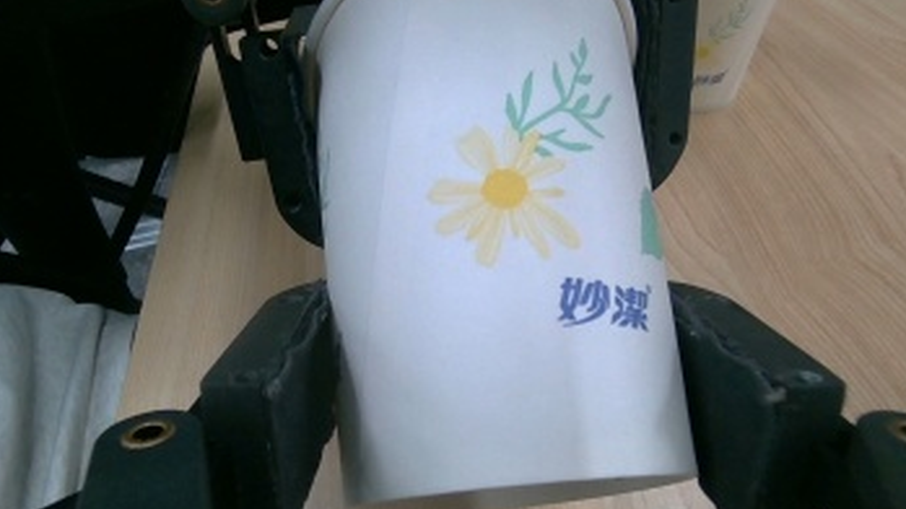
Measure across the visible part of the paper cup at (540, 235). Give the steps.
Actual size ≈ 5.0 cm
Edge pixels: (327, 254), (655, 225)
Size in the image = sqrt((655 - 327)^2 + (254 - 225)^2) = 329 px
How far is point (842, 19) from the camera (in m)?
0.324
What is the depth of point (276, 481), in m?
0.067
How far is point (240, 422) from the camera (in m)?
0.065
